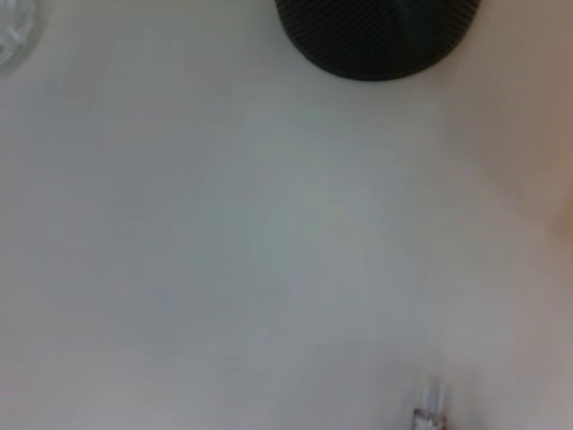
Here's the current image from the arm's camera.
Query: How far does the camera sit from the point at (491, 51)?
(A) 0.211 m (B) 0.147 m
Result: (A) 0.211 m
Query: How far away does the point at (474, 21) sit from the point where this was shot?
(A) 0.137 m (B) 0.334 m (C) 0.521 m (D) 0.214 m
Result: (D) 0.214 m
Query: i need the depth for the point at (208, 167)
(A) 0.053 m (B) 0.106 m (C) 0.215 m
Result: (C) 0.215 m
